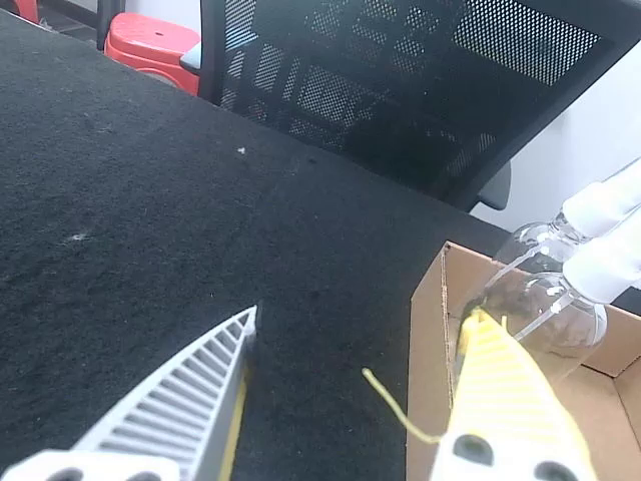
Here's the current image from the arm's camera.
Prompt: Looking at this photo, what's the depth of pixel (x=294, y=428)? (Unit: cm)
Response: 21cm

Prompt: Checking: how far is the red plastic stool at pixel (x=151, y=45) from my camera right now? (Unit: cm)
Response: 111cm

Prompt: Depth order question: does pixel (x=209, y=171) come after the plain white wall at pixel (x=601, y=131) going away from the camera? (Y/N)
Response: N

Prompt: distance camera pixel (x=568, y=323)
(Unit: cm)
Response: 19cm

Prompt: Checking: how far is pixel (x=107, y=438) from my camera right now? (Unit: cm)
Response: 8cm

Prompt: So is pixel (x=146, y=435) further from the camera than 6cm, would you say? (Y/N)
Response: Y

